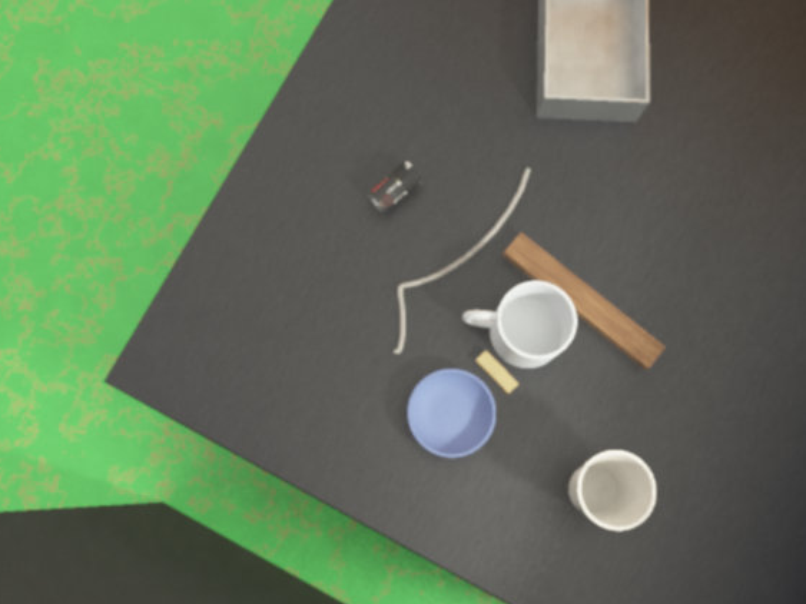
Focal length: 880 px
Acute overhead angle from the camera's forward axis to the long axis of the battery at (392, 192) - 43 deg
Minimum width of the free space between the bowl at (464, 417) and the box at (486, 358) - 1.9 cm
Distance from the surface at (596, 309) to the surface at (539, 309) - 6.7 cm
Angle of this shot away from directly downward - 12 deg
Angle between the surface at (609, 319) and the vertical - 90 deg
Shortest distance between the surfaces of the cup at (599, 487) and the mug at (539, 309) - 11.8 cm
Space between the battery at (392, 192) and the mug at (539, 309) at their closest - 16.1 cm
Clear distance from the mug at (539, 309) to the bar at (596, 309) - 1.1 cm
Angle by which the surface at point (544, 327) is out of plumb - 90 deg
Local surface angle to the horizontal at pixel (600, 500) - 1 deg
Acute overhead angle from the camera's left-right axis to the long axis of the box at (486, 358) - 46 deg
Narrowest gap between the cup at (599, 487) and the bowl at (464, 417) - 10.4 cm
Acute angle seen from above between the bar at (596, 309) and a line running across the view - 40 deg
